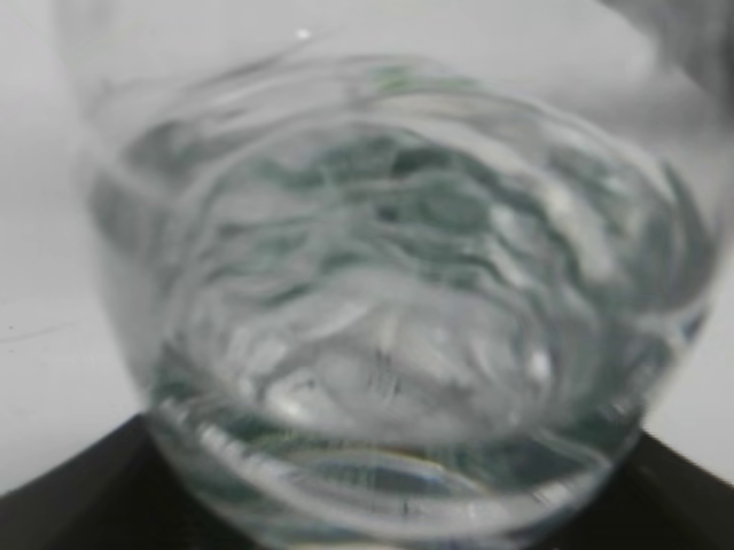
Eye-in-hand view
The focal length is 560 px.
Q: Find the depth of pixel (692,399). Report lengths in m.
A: Approx. 0.178 m.
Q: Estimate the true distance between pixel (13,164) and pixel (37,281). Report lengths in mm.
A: Approx. 75 mm.
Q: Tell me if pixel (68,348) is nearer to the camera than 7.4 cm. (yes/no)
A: No.
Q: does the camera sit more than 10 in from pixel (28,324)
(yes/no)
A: No.
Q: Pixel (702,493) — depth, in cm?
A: Approx. 7.3 cm.
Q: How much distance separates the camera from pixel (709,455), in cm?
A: Approx. 16.1 cm.
